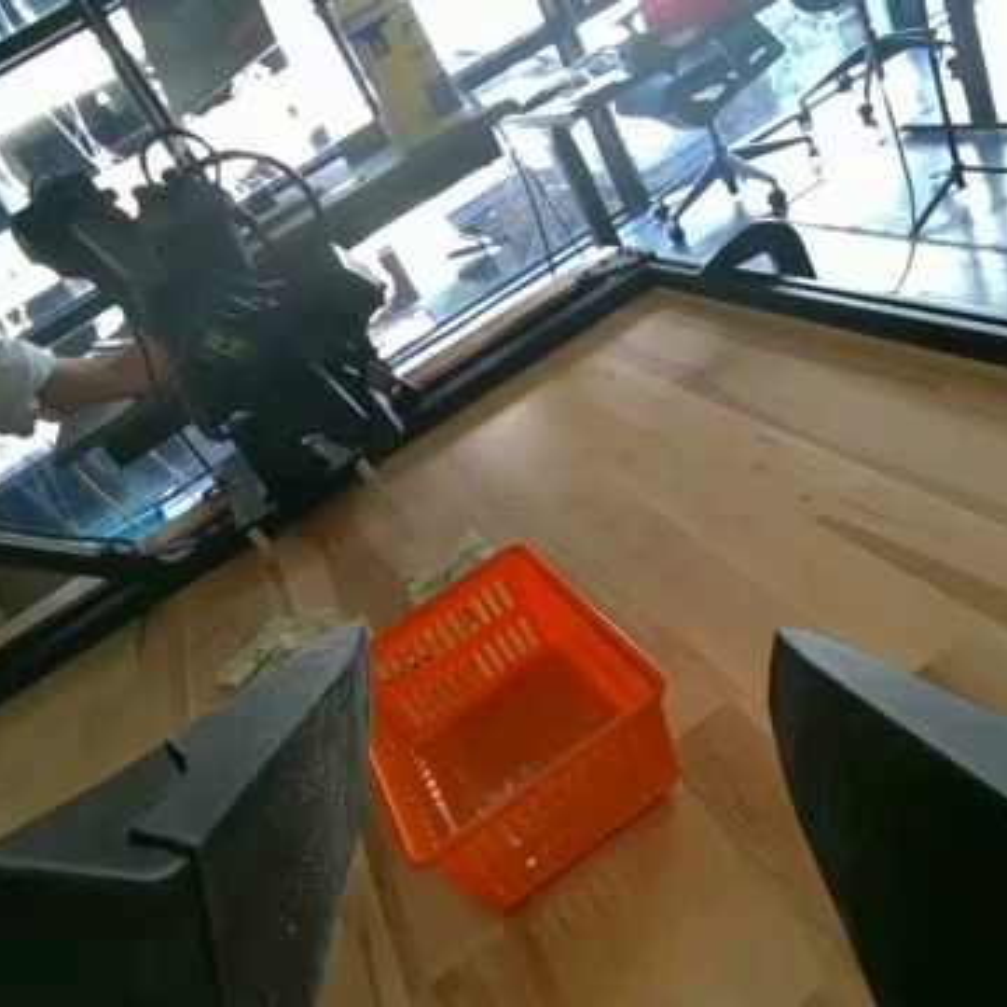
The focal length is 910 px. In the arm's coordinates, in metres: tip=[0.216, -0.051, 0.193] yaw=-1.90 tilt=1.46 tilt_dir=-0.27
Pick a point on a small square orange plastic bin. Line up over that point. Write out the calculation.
Small square orange plastic bin: pixel (521, 745)
Going straight down, the gripper lands: below the picture
Gap right in the picture ≈ -0.104 m
Gap up in the picture ≈ 0.233 m
Picture right, in the arm's axes = (cos(yaw), sin(yaw)) = (cos(-1.90), sin(-1.90)) = (-0.323, -0.946)
Picture up, in the arm's axes = (-sin(yaw), cos(yaw)) = (0.946, -0.323)
Move = gap right × picture right + gap up × picture up = -0.104 × (-0.323, -0.946) + 0.233 × (0.946, -0.323) = (0.254, 0.023) m
Target = tip + move = (0.216, -0.051) + (0.254, 0.023) = (0.470, -0.028) m
Distance to move = √(0.254² + 0.023²) = 0.255 m
Lined up already (within 0.02 m)? 0.255 ≥ 0.02, so no
